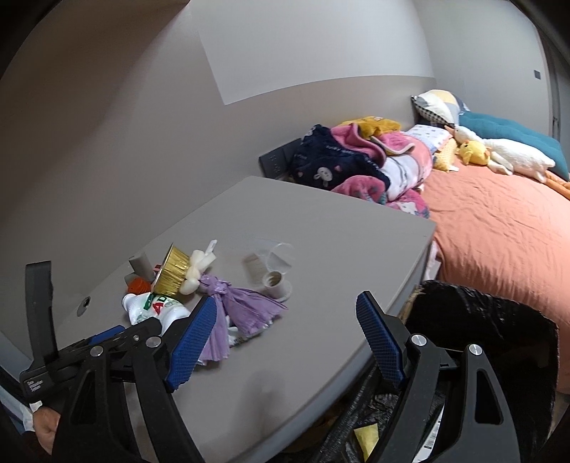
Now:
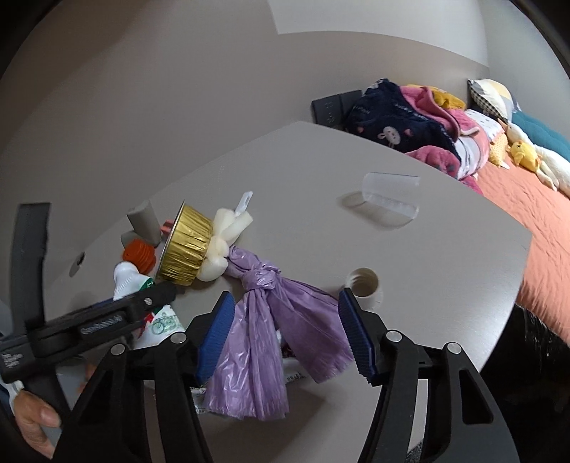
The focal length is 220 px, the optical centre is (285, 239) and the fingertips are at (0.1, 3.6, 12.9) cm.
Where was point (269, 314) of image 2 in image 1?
[221, 306]
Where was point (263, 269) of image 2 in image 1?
[219, 283]
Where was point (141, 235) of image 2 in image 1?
[139, 275]
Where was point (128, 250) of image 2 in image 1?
[131, 286]
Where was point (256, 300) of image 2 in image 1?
[214, 299]
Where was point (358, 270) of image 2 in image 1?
[271, 274]
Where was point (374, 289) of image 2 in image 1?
[279, 281]
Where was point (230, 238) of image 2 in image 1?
[201, 268]
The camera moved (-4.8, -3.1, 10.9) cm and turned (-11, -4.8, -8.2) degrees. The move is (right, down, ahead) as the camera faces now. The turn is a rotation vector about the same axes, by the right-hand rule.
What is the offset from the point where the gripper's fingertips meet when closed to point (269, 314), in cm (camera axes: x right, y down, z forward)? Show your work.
In image 1: (221, 306)
Lens distortion: small
Corrected for the turn = (221, 306) rotated by (11, 4.8, 8.2) degrees = (237, 253)
Shift in y = 253 - 314 = -61 px
Pixels from centre = 253 - 239 = 14 px
Depth = (focal length * move down - pixels from centre * move ahead) / shift = (220 * (-3.1) - 14 * 10.9) / (-61) = (-682 - 152.6) / (-61) = -834.6 / (-61) = 13.7 cm
Right of the camera ~ -1.1 cm
Down from the camera ~ 4.9 cm
Offset = (right, down, depth) - fingertips = (-1.1, 4.9, 13.7) - (0.1, 3.6, 12.9) = (-1.2, 1.3, 0.8) cm
Would the fingertips close on that exact spot? maybe
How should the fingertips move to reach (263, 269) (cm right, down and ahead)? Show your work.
In image 1: (219, 283)
Lens distortion: small
Corrected for the turn = (219, 283) rotated by (11, 4.8, 8.2) degrees = (237, 232)
Shift in y = 232 - 269 = -37 px
Pixels from centre = 232 - 239 = -7 px
Depth = (focal length * move down - pixels from centre * move ahead) / shift = (220 * (-3.1) - (-7) * 10.9) / (-37) = (-682 - (-76.3)) / (-37) = -605.7 / (-37) = 16.4 cm
Right of the camera = (x - centre x) * depth / focal length = (263 - 285) * 16.4 / 220 = -1.6 cm
Down from the camera = (y - centre y) * depth / focal length = (269 - 239) * 16.4 / 220 = 2.2 cm
Offset = (right, down, depth) - fingertips = (-1.6, 2.2, 16.4) - (0.1, 3.6, 12.9) = (-1.7, -1.4, 3.5) cm
Would the fingertips close on that exact spot? no
